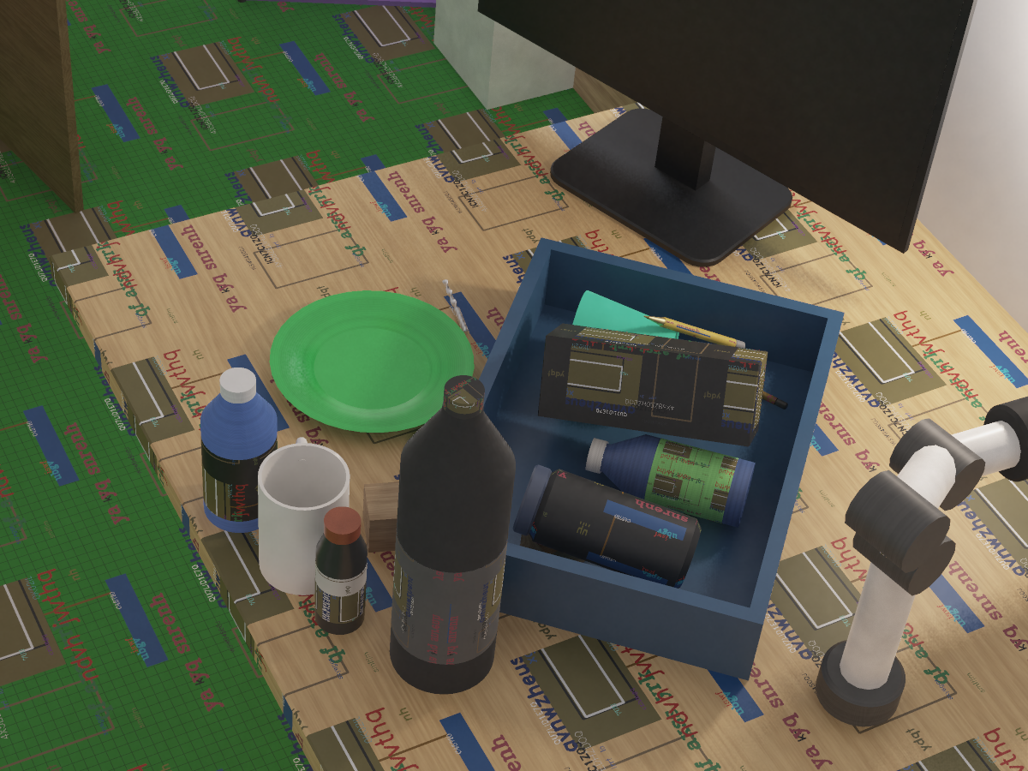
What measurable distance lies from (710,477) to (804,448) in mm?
89

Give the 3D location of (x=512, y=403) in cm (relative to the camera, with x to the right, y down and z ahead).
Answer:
(-0.1, 1.6, 196.0)

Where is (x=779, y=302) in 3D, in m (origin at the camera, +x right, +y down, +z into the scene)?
(0.253, -0.079, 1.982)

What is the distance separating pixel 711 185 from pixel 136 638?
2.950 ft

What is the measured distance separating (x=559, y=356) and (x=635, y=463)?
0.381 feet

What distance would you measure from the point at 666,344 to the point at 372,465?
0.288 meters

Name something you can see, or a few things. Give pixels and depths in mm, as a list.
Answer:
- monitor [757,101]: 2057 mm

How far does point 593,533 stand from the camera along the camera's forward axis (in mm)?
1743

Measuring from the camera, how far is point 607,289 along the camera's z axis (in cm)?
202.5

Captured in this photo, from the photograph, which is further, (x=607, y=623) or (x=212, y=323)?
(x=212, y=323)

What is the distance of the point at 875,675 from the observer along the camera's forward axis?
1699 millimetres

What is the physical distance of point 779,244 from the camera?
7.084ft

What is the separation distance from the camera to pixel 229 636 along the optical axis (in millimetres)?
2533

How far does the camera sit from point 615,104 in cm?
325.3

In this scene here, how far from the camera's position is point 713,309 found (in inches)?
78.91

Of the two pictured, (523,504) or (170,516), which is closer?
(523,504)

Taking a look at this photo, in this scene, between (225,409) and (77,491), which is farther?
(77,491)

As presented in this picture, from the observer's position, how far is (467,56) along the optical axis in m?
3.321
